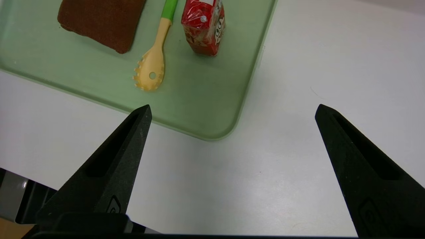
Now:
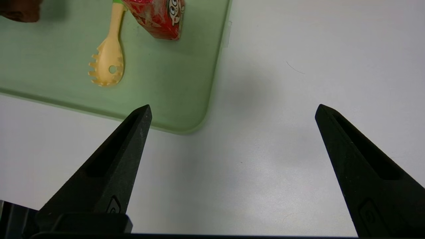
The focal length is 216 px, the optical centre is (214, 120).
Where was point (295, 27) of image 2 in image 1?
[322, 57]
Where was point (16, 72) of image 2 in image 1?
[65, 68]
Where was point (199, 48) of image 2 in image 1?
[234, 66]
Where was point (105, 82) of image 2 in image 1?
[145, 86]
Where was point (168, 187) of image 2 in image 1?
[192, 187]
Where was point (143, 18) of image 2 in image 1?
[193, 38]
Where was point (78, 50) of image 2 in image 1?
[123, 55]
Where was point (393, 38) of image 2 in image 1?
[408, 76]
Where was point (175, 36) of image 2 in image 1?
[214, 53]
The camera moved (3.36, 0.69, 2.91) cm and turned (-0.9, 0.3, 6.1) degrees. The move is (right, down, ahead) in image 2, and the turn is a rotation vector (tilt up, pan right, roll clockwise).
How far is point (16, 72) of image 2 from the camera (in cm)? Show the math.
In image 1: (65, 68)
Lens distortion: small
Without the rotation = (65, 68) rotated by (0.9, -0.3, -6.1) degrees = (58, 81)
Parallax in x = 58 - 16 = 42 px
Pixels from centre = 58 - 214 = -156 px
Depth = (focal length * move right - pixels from centre * move ahead) / parallax = (216 * 3.36 - (-156) * 2.91) / 42 = (725.76 - (-453.96)) / 42 = 1179.72 / 42 = 28.1 cm
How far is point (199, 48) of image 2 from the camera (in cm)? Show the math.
In image 1: (234, 66)
Lens distortion: small
Without the rotation = (234, 66) rotated by (0.9, -0.3, -6.1) degrees = (227, 61)
Parallax in x = 227 - 199 = 28 px
Pixels from centre = 227 - 214 = 13 px
Depth = (focal length * move right - pixels from centre * move ahead) / parallax = (216 * 3.36 - 13 * 2.91) / 28 = (725.76 - 37.83) / 28 = 687.93 / 28 = 24.6 cm
